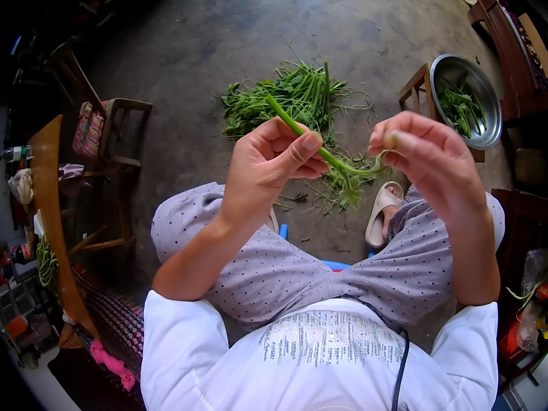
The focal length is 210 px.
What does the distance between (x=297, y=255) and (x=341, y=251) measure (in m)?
0.37

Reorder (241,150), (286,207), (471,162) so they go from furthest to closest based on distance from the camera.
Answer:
(286,207) → (241,150) → (471,162)

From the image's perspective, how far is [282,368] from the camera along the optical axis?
189 millimetres

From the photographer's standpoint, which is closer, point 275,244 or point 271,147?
point 271,147

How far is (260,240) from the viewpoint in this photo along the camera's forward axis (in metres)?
0.44

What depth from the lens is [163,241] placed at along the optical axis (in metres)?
0.30

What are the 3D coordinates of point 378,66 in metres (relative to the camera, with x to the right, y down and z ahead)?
(0.400, -0.562, 0.632)

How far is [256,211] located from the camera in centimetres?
18.8

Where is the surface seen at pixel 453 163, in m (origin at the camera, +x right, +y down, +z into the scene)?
(0.126, -0.030, 0.107)

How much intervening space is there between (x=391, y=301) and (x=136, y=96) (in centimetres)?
134.2

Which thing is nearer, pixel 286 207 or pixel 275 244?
pixel 275 244

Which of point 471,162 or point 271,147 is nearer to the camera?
point 471,162

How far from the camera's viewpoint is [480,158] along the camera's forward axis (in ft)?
1.17

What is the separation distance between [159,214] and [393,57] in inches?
37.93

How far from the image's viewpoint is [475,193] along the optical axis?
10.4 centimetres

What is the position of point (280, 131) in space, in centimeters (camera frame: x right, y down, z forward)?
(0.5, -7.0, 19.1)

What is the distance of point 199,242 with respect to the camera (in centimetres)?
21.7

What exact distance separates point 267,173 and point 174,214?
20.5cm

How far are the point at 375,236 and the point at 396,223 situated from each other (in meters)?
0.14

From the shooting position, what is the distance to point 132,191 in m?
0.94

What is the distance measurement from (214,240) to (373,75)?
2.719ft

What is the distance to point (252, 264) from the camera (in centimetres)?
38.5

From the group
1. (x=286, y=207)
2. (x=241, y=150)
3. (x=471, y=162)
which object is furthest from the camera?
(x=286, y=207)
